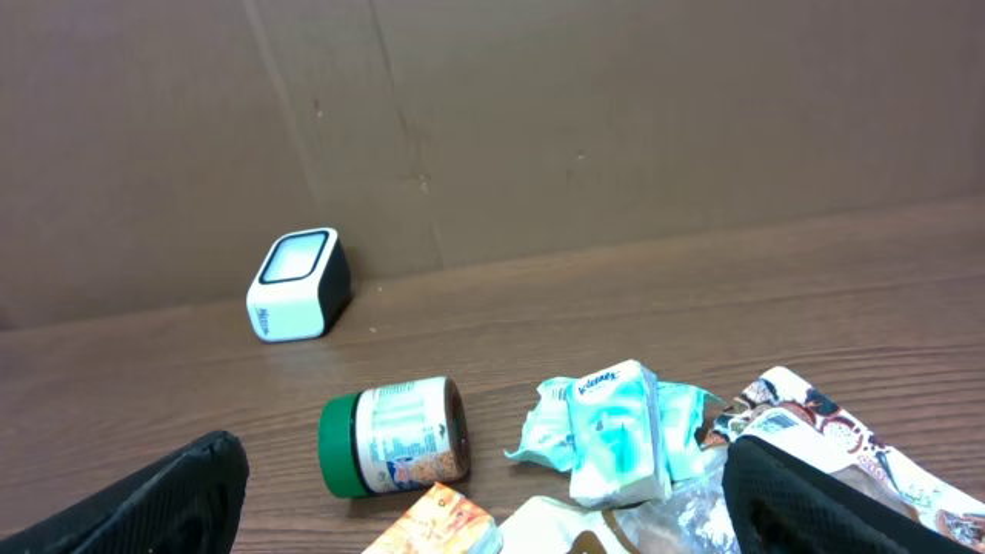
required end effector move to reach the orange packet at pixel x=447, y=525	Left 0.9 inches, down 6.5 inches, forward 4.7 inches.
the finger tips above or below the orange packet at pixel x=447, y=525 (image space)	Above.
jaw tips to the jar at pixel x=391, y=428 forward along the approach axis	6.4 inches.
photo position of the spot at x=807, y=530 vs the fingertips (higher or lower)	Lower.
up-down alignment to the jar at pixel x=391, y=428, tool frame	Down 5.4 inches.
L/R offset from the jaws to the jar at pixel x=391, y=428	Left 2.3 inches.
